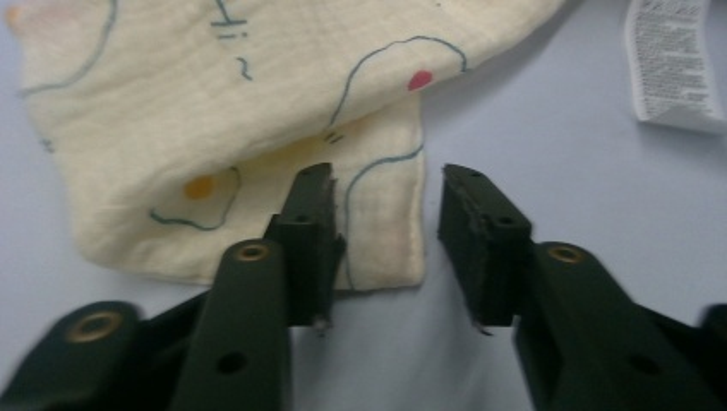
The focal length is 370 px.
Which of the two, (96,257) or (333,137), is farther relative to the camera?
(333,137)

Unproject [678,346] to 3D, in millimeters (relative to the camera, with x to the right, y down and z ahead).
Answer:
(52, 23, 61)

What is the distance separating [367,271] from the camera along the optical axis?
0.318ft

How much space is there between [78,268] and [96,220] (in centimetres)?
3.0

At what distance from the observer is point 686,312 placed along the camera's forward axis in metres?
0.112

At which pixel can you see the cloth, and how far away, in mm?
(258, 129), 96 mm

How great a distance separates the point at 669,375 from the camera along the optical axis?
4.9 centimetres

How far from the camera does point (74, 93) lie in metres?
0.100

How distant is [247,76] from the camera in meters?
0.102

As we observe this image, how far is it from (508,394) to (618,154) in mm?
91

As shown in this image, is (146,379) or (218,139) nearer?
(146,379)

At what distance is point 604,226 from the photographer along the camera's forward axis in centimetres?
12.0

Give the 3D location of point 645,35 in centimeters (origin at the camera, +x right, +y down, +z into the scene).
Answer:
(11.7, -7.1, 15.3)

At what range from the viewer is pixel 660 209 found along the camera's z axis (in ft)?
0.408

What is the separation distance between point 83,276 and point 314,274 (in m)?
0.073

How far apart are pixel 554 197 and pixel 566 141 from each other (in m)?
0.024

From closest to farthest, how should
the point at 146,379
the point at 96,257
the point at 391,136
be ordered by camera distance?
1. the point at 146,379
2. the point at 96,257
3. the point at 391,136

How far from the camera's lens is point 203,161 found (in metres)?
0.093
